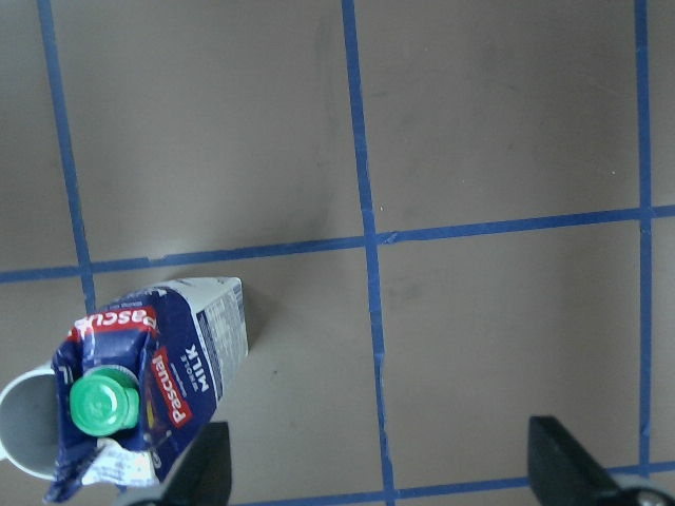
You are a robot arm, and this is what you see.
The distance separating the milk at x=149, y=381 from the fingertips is 139mm.
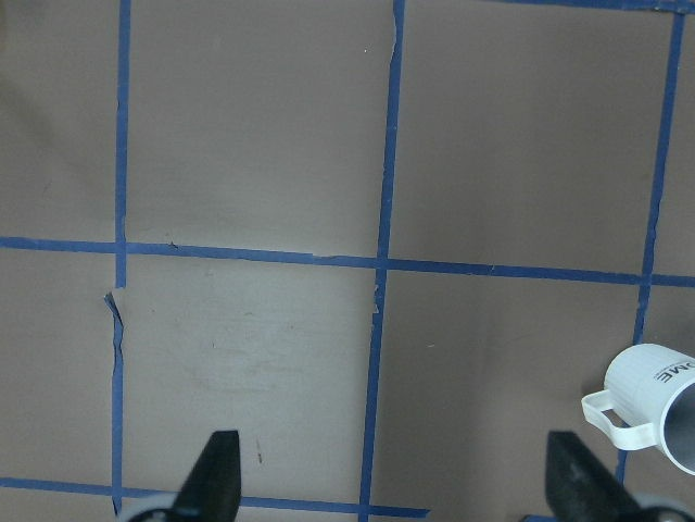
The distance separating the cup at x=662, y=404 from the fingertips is 311mm.
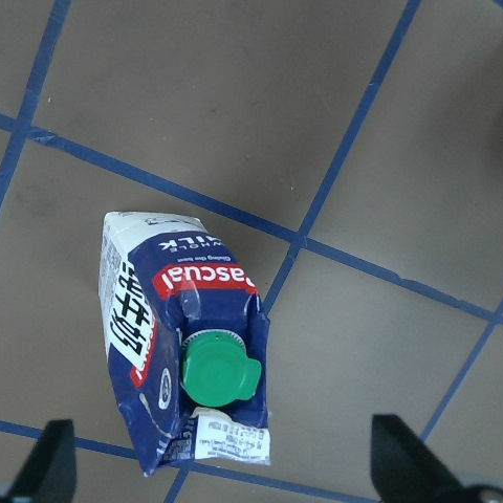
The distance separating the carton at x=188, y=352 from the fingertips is 53mm.
